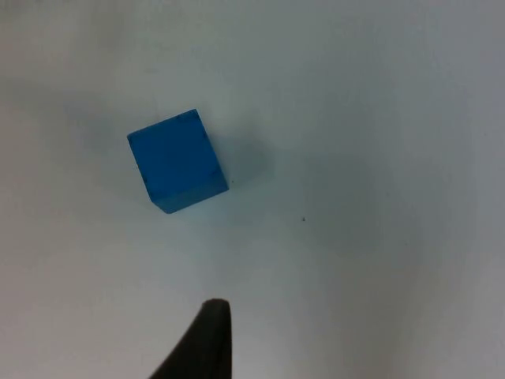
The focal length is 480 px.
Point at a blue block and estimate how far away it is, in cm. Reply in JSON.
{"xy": [177, 163], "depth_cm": 31.0}
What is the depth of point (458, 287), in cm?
33.6
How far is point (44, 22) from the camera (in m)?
0.397
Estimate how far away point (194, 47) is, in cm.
38.6
